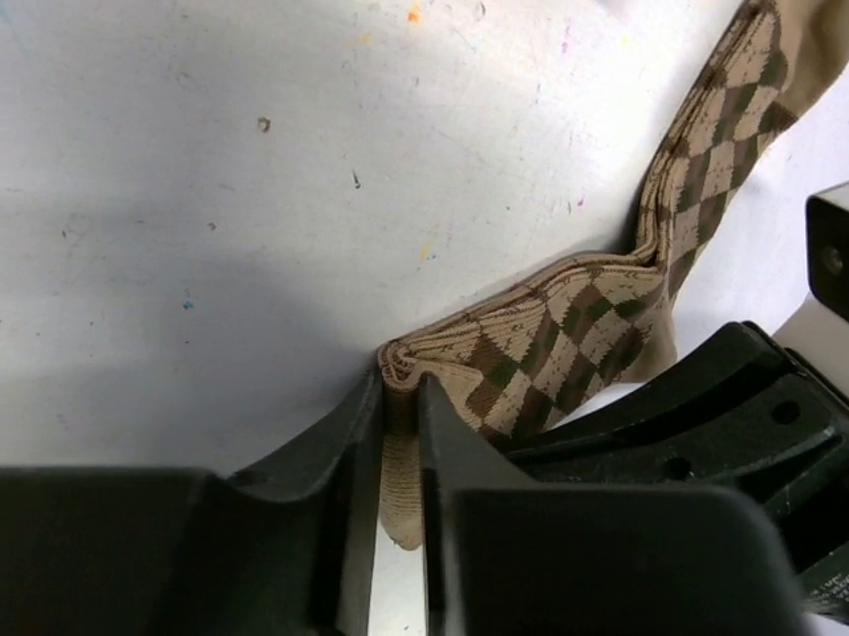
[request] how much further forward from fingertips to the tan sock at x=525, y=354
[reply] 1.1 in
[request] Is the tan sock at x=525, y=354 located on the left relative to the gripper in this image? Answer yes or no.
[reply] no
